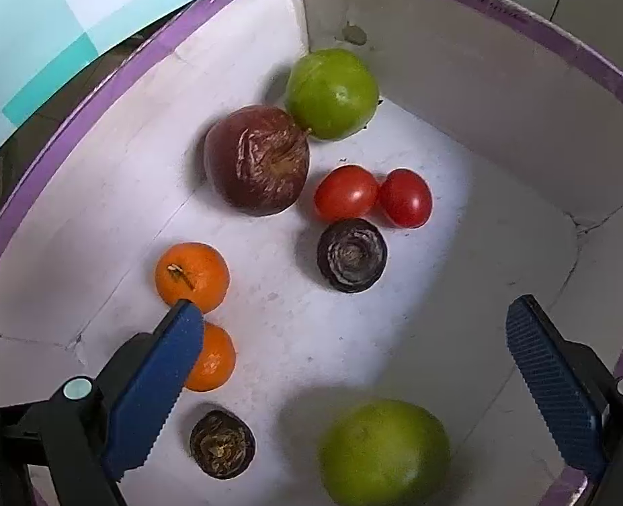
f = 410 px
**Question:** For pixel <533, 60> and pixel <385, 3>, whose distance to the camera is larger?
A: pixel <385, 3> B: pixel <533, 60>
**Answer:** A

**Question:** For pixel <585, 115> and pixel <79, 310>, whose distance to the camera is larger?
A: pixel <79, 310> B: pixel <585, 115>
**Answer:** A

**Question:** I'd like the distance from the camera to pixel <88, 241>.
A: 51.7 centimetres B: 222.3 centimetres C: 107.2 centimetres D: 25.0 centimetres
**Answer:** D

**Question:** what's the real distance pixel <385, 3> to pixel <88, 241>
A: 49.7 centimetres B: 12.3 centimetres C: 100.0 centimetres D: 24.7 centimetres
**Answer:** D

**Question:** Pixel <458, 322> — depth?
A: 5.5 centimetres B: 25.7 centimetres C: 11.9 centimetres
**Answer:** B

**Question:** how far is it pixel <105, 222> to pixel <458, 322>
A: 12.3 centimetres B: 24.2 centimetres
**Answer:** B

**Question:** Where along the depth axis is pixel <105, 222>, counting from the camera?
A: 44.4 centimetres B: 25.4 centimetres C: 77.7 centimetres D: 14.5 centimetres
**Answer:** B

